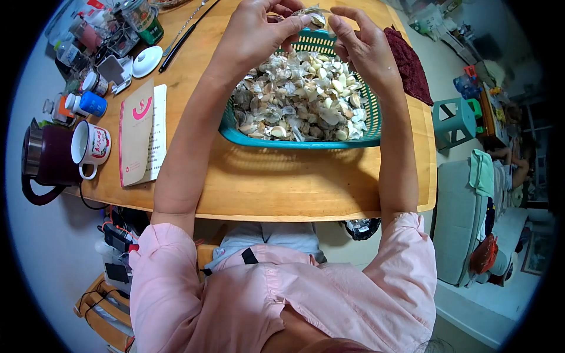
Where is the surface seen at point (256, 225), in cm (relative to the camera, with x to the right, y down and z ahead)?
(-8.3, 16.5, 53.5)

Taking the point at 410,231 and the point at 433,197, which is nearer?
the point at 410,231

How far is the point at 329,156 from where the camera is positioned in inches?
13.40

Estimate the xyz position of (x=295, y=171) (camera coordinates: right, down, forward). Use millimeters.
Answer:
(22, -1, 331)

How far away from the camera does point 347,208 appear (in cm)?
33.7

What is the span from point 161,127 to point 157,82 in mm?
118

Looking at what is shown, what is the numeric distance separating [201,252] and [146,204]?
0.39 meters

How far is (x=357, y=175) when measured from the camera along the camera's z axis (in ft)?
1.13

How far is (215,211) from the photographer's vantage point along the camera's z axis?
1.029 feet

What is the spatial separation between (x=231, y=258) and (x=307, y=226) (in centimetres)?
23.1

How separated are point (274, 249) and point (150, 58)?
579 mm

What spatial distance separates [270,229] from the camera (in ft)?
1.60

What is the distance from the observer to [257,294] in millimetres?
240

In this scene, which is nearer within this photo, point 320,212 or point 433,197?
point 320,212

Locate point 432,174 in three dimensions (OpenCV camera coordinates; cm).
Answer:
(40.9, 0.7, 37.2)

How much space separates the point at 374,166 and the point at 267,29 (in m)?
0.32

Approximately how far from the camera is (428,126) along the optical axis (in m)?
0.38

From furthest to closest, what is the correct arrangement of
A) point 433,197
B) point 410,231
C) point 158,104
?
point 433,197 > point 158,104 > point 410,231

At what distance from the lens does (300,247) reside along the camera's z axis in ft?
1.59

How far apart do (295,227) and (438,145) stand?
5.135ft

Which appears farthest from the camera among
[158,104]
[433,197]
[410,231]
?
[433,197]

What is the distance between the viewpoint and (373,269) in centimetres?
24.1

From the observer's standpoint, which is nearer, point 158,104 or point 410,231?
point 410,231
